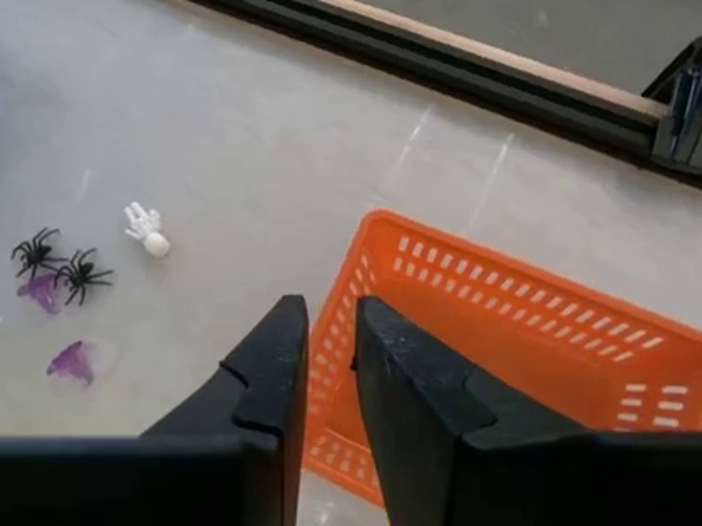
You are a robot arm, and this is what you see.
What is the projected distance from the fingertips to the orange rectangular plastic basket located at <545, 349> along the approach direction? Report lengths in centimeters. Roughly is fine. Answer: 14 cm ahead.
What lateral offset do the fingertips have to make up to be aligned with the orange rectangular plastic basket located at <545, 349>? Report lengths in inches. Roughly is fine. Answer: Estimate: 5 in right.
